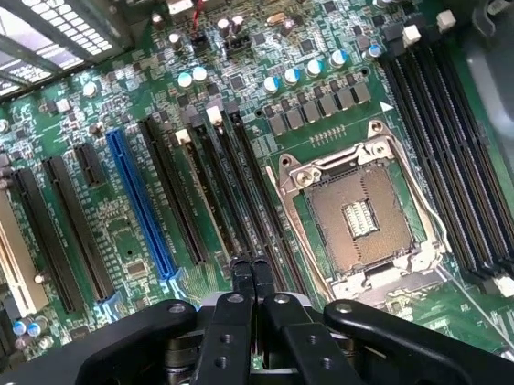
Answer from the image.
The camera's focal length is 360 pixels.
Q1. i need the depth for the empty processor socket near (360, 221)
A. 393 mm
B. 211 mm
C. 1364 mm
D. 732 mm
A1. B

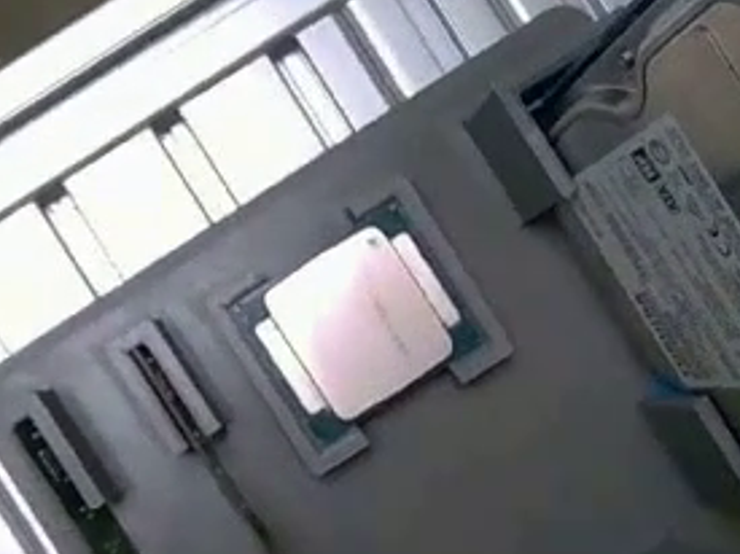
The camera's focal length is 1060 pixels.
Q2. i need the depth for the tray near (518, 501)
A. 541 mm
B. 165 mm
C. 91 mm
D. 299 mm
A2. D

